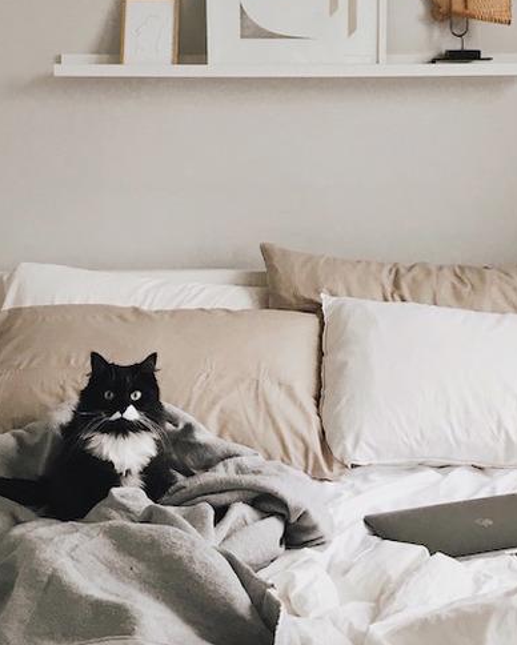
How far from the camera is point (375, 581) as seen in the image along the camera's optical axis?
1933 mm

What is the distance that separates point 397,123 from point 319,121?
202 mm

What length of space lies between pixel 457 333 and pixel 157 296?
2.46ft

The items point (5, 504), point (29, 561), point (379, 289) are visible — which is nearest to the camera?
point (29, 561)

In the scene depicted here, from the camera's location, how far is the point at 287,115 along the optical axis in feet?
10.5

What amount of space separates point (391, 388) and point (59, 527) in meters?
0.82

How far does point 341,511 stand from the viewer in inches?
93.5

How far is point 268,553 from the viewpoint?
208cm

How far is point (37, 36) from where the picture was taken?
3.18m

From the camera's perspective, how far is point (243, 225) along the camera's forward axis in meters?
3.26

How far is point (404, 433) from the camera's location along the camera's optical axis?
255 cm

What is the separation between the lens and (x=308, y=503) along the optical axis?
218 cm

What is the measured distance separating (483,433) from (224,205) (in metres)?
1.04

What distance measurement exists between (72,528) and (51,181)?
1.45 metres

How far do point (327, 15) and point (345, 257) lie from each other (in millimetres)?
627

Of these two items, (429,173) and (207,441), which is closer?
(207,441)

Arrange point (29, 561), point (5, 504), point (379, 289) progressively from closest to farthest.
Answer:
1. point (29, 561)
2. point (5, 504)
3. point (379, 289)

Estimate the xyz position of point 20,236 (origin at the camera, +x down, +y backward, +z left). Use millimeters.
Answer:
(-225, -3296, 621)

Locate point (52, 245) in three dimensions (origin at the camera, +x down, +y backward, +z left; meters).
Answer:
(-0.20, -3.30, 0.54)

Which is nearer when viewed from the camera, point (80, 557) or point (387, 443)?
point (80, 557)

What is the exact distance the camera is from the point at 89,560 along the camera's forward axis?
1.89 m

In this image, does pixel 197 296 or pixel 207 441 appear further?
pixel 197 296

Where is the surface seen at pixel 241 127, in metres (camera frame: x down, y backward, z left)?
(-0.50, -3.21, 0.04)
